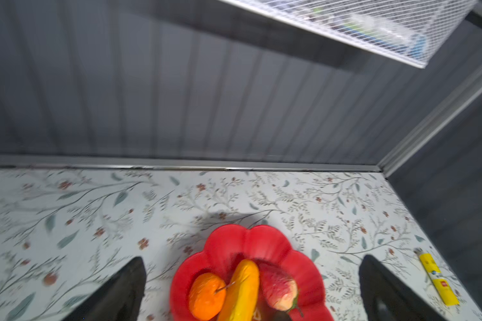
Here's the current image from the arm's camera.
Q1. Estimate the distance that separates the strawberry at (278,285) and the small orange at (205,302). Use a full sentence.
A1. The real-world distance between the strawberry at (278,285) and the small orange at (205,302) is approximately 11.2 centimeters.

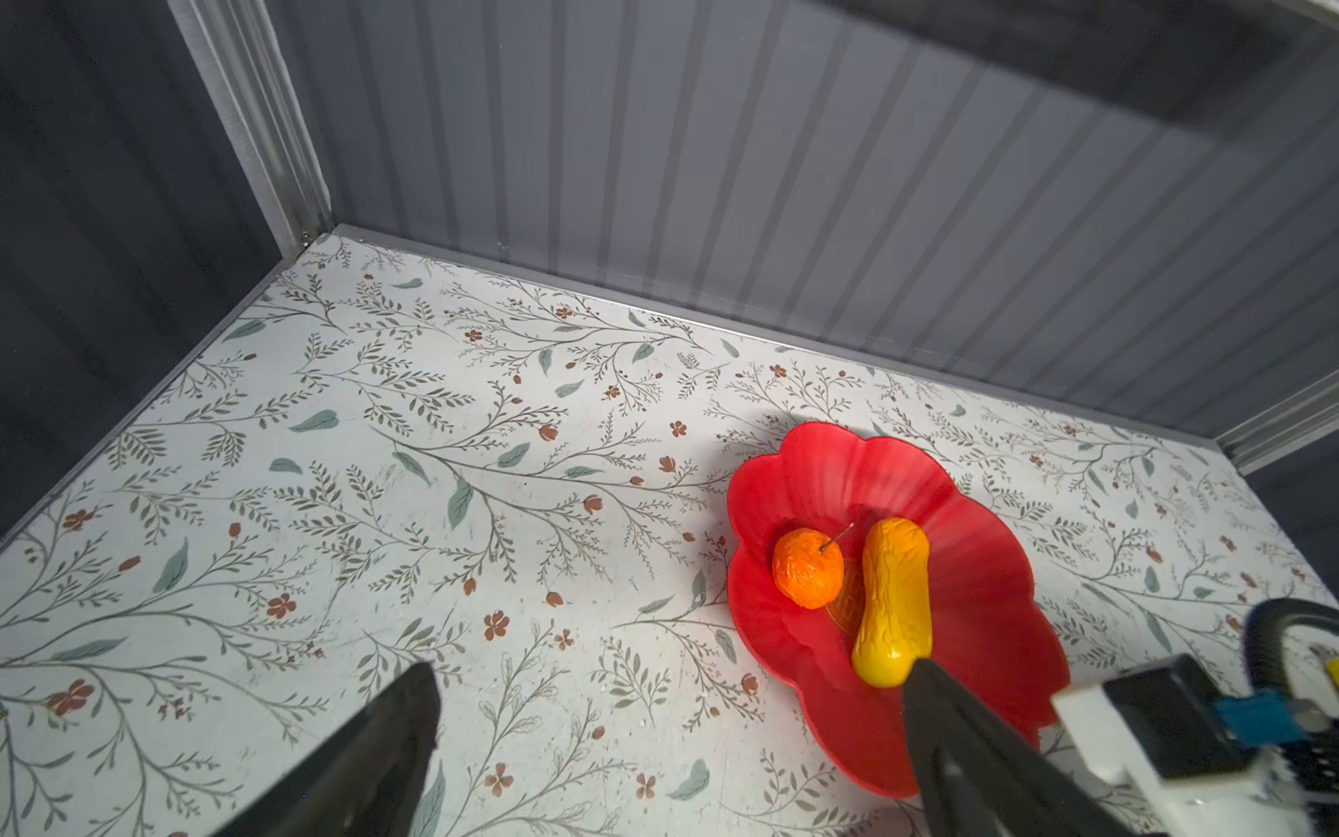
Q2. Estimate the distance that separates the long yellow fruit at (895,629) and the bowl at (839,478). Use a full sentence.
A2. The real-world distance between the long yellow fruit at (895,629) and the bowl at (839,478) is approximately 12.7 centimeters.

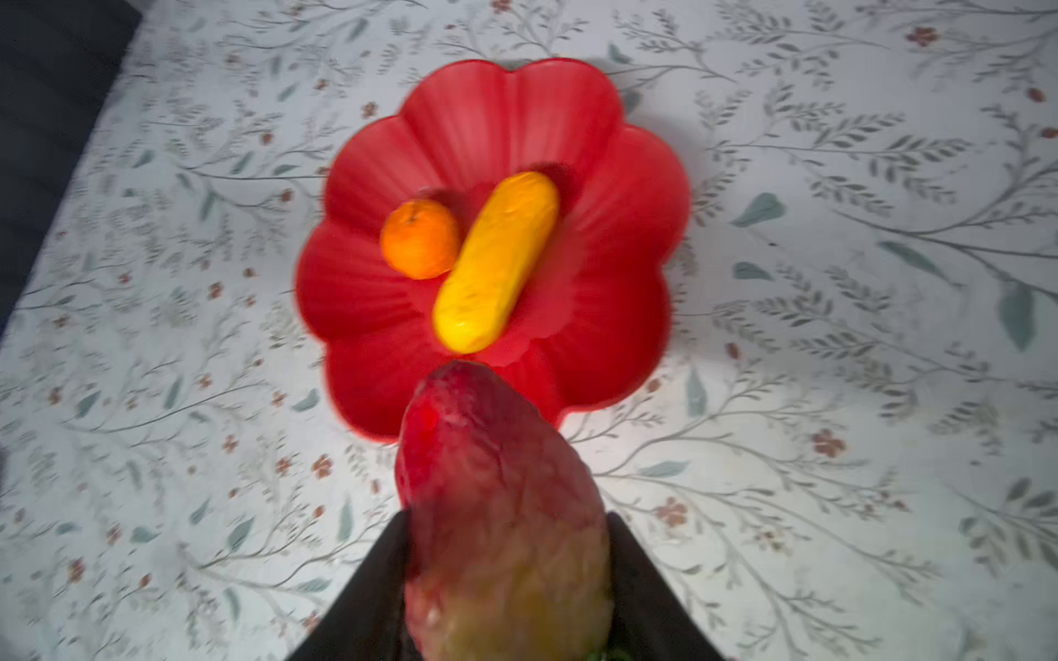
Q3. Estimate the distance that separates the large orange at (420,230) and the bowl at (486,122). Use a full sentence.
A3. The real-world distance between the large orange at (420,230) and the bowl at (486,122) is approximately 8.9 centimeters.

